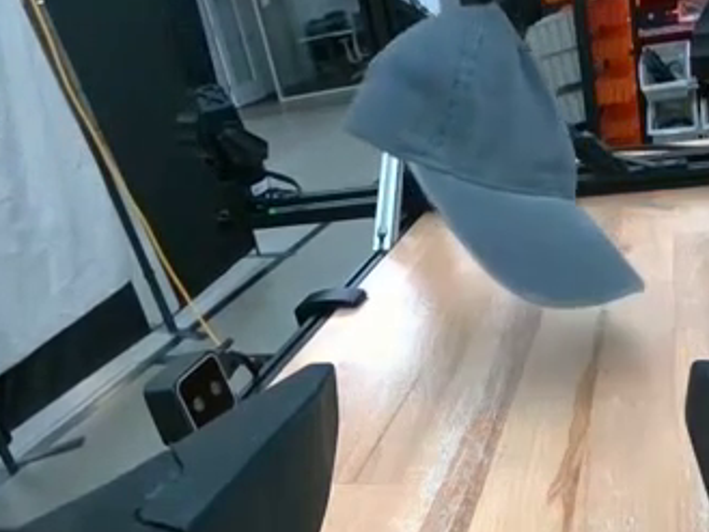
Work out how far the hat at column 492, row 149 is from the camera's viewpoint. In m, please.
0.42
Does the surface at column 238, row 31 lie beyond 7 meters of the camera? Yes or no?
no
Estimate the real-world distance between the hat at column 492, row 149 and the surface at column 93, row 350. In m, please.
2.74
